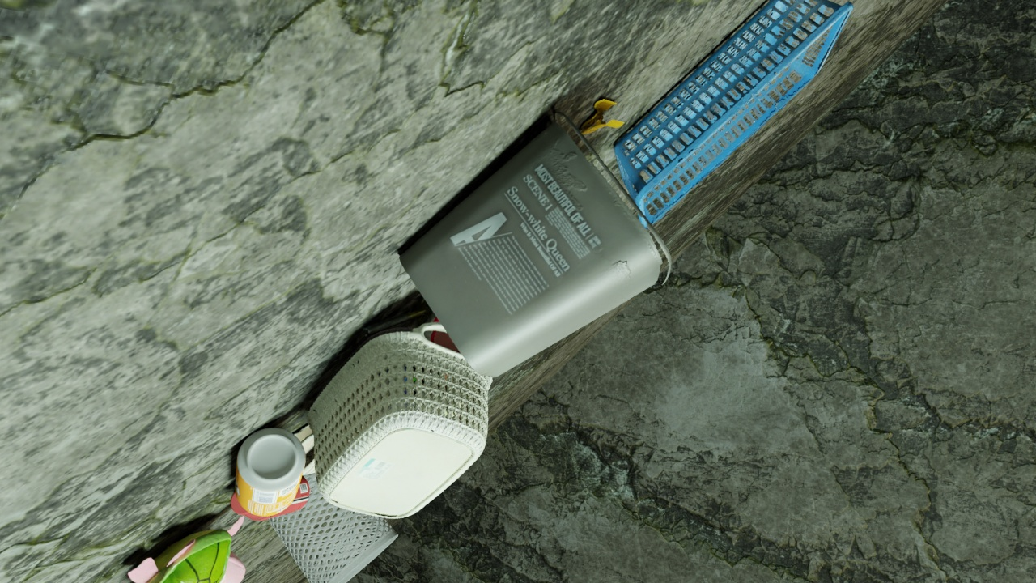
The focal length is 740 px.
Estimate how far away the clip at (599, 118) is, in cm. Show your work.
Edge pixels: (580, 131), (624, 122)
True size parallel to the image plane ≈ 5.1 cm
Apparent size = √((624 - 580)² + (131 - 122)²) = 45 px
Depth = focal length · true size / apparent size = 740 · 5.1 / 45 = 83.9 cm
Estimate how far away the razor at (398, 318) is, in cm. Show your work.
Edge pixels: (365, 335), (422, 297)
True size parallel to the image plane ≈ 8.4 cm
Apparent size = √((422 - 365)² + (335 - 297)²) = 69 px
Depth = focal length · true size / apparent size = 740 · 8.4 / 69 = 90.1 cm
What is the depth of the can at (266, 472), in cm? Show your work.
Edge pixels: (269, 427), (269, 516)
True size parallel to the image plane ≈ 11.2 cm
Apparent size = 516 - 427 = 89 px
Depth = focal length · true size / apparent size = 740 · 11.2 / 89 = 93.1 cm
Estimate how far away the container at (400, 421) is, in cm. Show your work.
Edge pixels: (398, 332), (398, 519)
True size parallel to the image plane ≈ 22.9 cm
Apparent size = 519 - 332 = 187 px
Depth = focal length · true size / apparent size = 740 · 22.9 / 187 = 90.6 cm
